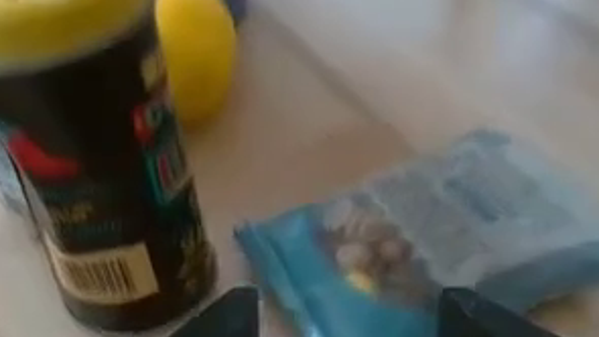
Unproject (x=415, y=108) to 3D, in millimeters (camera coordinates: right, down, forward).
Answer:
(47, -24, 269)

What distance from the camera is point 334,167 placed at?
0.245 meters

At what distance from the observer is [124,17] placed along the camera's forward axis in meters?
0.137

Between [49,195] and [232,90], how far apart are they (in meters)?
0.140

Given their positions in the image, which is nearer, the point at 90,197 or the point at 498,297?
the point at 90,197

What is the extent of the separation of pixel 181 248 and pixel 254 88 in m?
0.118

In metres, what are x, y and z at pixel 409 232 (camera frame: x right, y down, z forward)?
(0.031, 0.018, 0.185)

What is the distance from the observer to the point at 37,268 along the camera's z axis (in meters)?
0.215

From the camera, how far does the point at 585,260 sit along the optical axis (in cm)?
18.9

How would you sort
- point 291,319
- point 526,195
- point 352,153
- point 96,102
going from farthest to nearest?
point 352,153 > point 526,195 > point 291,319 > point 96,102

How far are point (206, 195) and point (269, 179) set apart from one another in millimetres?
24

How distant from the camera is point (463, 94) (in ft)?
0.902

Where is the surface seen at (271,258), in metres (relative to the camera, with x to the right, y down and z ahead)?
(-0.008, 0.026, 0.188)

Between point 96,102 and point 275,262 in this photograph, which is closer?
point 96,102

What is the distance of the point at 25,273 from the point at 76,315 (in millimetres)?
31

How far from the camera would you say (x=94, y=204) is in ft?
0.518

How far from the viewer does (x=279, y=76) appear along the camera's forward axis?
291mm

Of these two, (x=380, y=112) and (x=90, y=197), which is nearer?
(x=90, y=197)

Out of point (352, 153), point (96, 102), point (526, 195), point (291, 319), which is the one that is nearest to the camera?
point (96, 102)

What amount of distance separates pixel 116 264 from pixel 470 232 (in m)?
0.098

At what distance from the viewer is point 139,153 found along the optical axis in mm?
156

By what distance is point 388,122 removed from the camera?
0.864 ft

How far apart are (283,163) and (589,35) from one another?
0.161m
